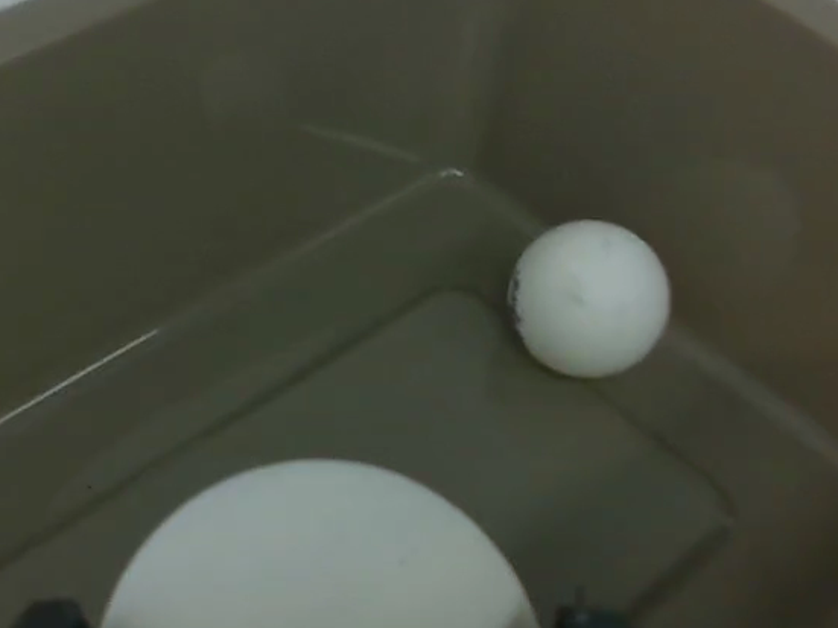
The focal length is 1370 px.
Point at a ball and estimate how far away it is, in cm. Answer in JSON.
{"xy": [586, 286], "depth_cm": 34.9}
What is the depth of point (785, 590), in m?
0.344
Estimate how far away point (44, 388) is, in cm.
35.8
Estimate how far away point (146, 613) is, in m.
0.125
